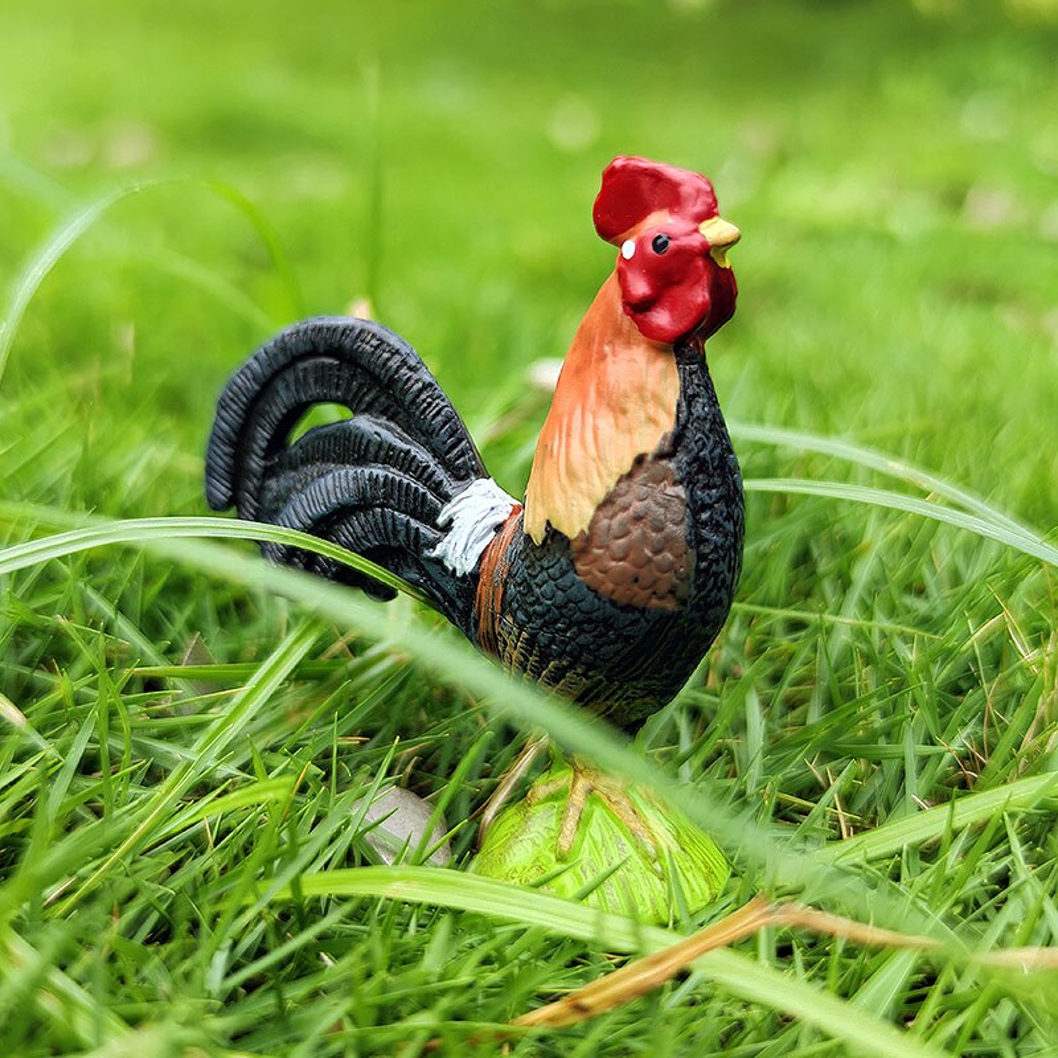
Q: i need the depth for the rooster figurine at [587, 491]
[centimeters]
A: 19.2
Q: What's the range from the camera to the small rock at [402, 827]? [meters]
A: 0.208
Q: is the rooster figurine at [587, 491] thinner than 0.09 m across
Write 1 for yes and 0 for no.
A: 1
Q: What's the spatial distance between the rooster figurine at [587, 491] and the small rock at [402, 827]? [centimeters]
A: 4.7
